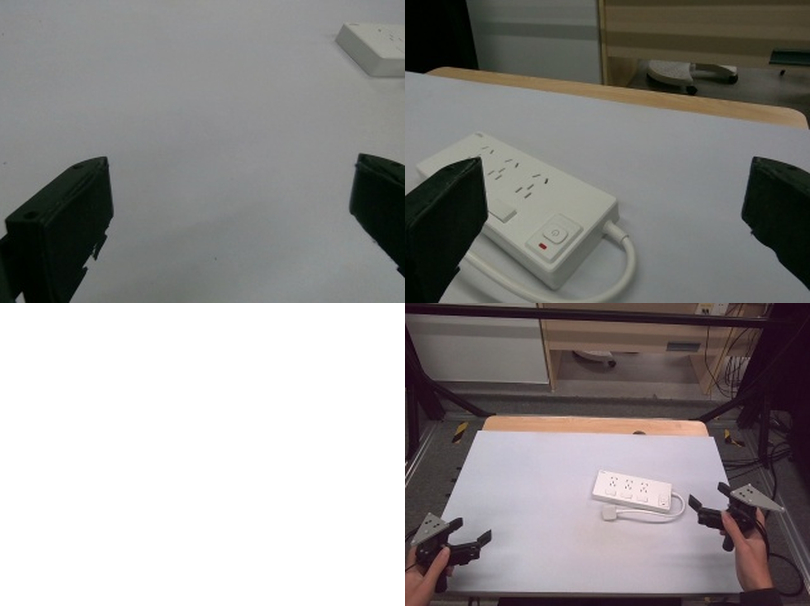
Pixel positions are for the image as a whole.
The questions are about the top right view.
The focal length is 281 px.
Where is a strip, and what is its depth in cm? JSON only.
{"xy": [523, 200], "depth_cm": 24.8}
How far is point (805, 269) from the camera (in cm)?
7.1
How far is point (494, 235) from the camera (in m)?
0.232
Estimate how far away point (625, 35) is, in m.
1.439
